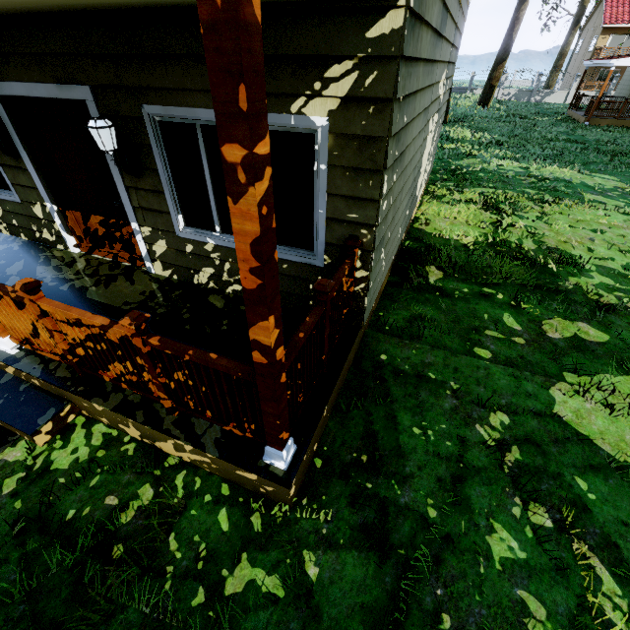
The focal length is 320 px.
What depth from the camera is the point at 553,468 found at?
2.84 m

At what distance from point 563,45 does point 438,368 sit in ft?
170

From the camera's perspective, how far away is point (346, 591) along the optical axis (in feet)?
7.16

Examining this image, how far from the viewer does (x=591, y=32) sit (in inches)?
1519

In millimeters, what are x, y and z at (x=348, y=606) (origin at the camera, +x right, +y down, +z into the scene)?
(229, 1967, 2123)

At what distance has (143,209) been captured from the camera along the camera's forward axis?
4.00 meters

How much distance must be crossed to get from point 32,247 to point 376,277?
5638 mm

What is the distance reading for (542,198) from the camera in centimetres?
848

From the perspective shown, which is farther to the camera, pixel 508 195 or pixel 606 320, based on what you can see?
pixel 508 195

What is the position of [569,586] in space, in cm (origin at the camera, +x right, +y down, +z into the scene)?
(178, 190, 221)

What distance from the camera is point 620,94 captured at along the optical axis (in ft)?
73.5

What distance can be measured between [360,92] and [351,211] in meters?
0.92

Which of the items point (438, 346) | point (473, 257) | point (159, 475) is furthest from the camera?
point (473, 257)

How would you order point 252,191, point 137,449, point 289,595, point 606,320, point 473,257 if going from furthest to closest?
point 473,257, point 606,320, point 137,449, point 289,595, point 252,191

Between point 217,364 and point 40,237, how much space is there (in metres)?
5.35

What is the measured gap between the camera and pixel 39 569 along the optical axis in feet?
7.50

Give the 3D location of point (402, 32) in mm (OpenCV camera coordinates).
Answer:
(592, -1917, 2141)

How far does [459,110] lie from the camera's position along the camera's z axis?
74.4 ft

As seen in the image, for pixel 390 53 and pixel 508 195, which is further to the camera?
pixel 508 195

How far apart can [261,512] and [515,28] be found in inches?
1220

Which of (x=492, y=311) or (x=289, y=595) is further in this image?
(x=492, y=311)

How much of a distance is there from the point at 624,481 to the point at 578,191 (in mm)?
9574

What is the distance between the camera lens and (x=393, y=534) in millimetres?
2439
